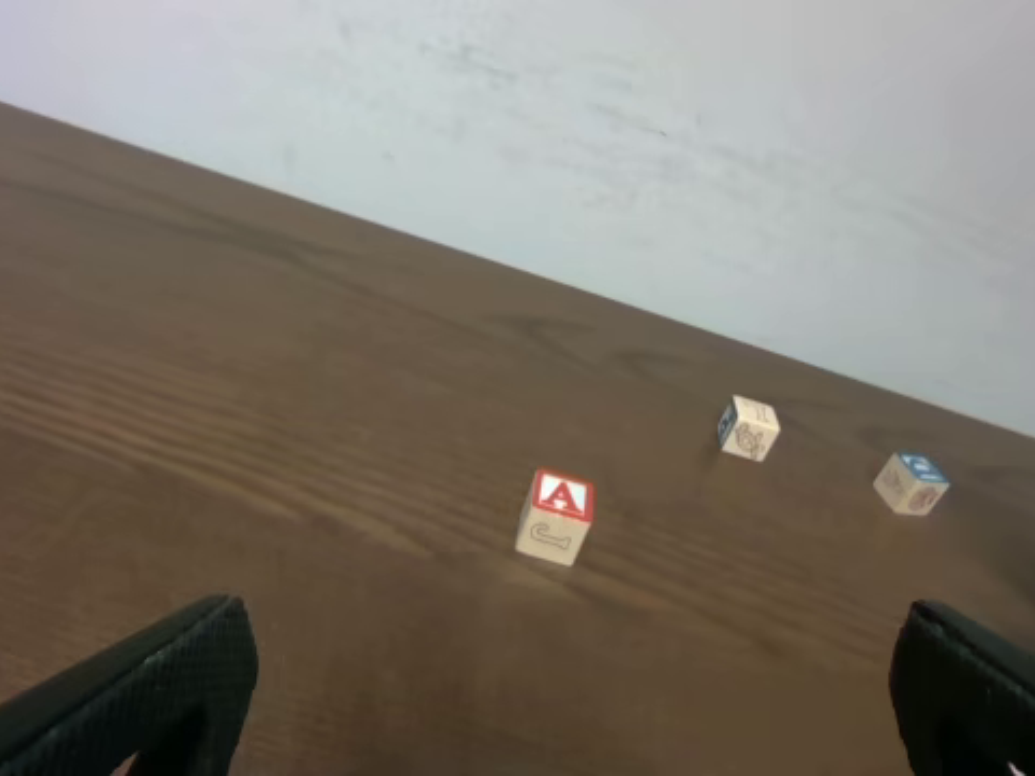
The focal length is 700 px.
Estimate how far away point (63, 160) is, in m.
0.53
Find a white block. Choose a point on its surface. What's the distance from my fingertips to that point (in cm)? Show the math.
Where the fingertips would meet: at (562, 635), depth ≈ 9.5 cm
White block: at (747, 430), depth ≈ 45.8 cm
Ahead = object depth - fingertip depth = 45.8 - 9.5 = 36.3 cm
Right of the fingertips ≈ 11.7 cm
Down from the fingertips ≈ -0.6 cm
Straight-line distance = √(ahead² + right² + down²) = √(36.3² + 11.7² + (-0.6)²) = 38.1 cm
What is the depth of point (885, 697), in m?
0.33
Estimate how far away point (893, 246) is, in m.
0.61
